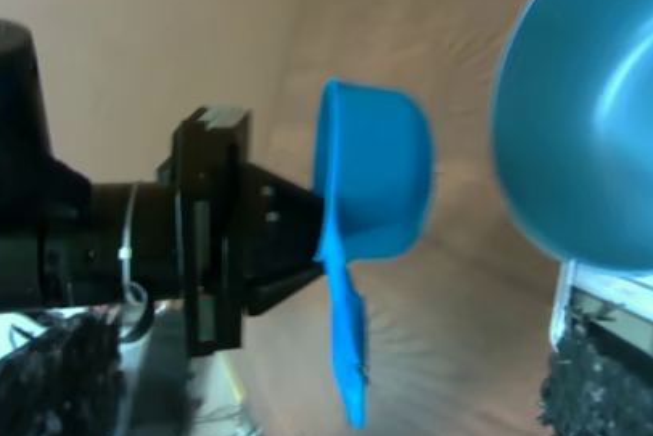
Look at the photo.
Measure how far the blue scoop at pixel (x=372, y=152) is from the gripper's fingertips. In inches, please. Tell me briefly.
About 4.8 inches straight-line.

